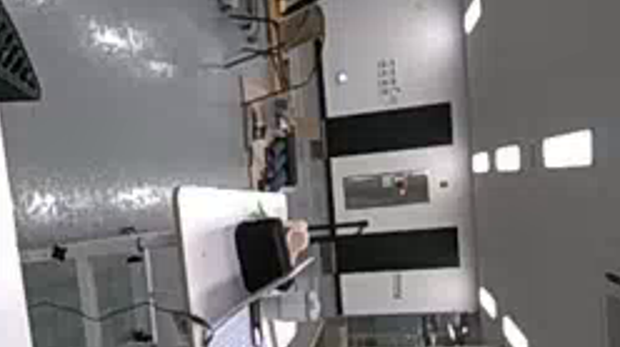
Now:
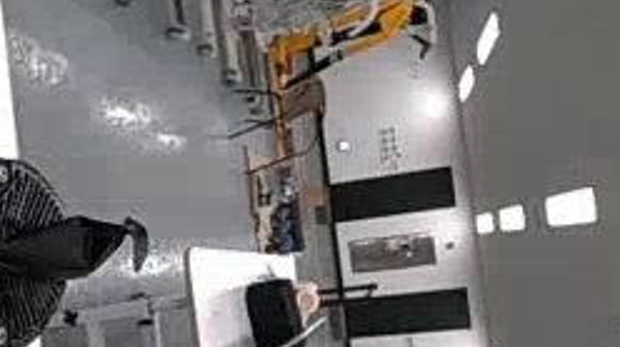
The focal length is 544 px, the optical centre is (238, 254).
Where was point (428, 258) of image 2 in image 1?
[422, 196]
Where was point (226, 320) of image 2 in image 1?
[214, 259]
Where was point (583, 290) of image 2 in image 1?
[572, 233]
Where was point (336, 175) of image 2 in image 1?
[333, 109]
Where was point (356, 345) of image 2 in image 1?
[345, 281]
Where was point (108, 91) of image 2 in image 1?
[98, 14]
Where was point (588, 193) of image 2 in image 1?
[586, 136]
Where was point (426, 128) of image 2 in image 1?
[427, 61]
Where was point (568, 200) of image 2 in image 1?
[565, 142]
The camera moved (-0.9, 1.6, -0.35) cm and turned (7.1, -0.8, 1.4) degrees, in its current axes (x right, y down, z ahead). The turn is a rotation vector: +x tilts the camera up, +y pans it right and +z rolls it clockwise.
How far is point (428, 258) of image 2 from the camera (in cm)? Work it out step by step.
Same point in image 1: (422, 196)
Lens distortion: small
Corrected for the turn = (422, 196) rotated by (-7.1, 0.8, -1.4) degrees = (429, 259)
Disparity in x = 429 − 428 = 1 px, too small to triangulate
Depth by eye ≈ 767.4 cm
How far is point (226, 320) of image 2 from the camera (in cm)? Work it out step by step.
Same point in image 1: (214, 259)
Lens distortion: small
Corrected for the turn = (214, 259) rotated by (-7.1, 0.8, -1.4) degrees = (222, 327)
Disparity in y = 327 − 320 = 7 px, too small to triangulate
Depth by eye ≈ 135.0 cm
